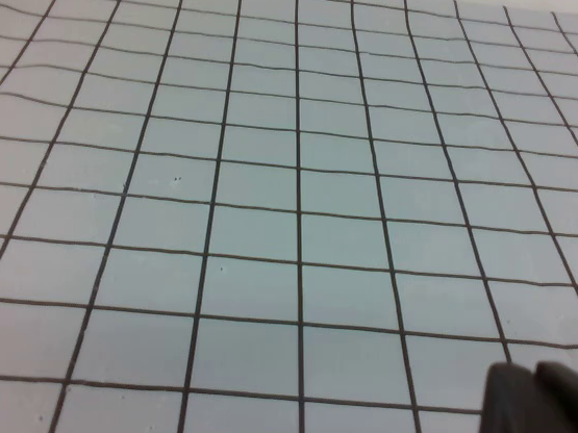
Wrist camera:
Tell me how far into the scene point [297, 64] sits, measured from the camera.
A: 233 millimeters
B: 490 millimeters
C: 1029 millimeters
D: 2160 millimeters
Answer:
B
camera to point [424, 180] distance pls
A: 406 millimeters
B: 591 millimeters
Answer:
A
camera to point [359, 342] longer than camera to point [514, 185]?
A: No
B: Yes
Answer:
A
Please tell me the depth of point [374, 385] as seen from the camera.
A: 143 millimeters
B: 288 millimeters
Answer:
B
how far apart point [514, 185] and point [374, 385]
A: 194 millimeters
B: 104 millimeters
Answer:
A
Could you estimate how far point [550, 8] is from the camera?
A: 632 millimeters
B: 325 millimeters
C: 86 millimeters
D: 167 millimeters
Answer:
A
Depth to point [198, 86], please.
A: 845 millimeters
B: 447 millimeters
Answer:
B
